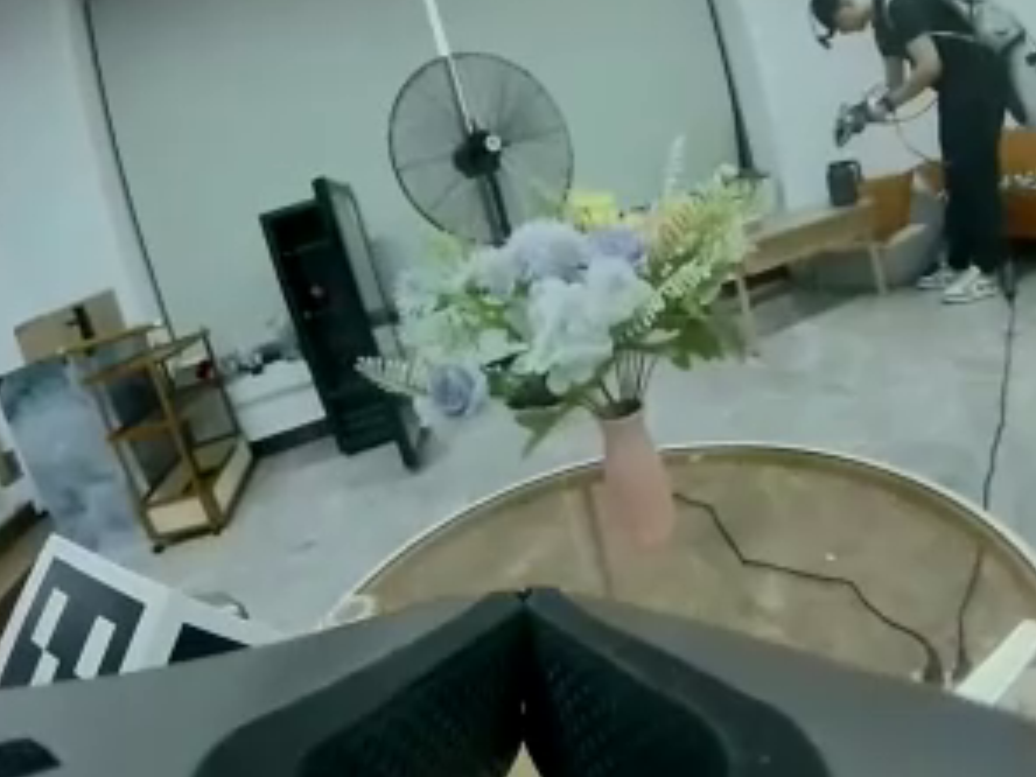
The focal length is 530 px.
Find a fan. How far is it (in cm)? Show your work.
Pixel: (474, 134)
Edges: (401, 185), (555, 103)
Apparent span = √((555 − 401)² + (185 − 103)²) = 174 px
Real span ≈ 68.3 cm
Distance = focal length × real span / apparent span = 530 × 68.3 / 174 = 208.0 cm
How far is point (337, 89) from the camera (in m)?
2.357
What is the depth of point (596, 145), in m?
2.761
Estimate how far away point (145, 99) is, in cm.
210.8
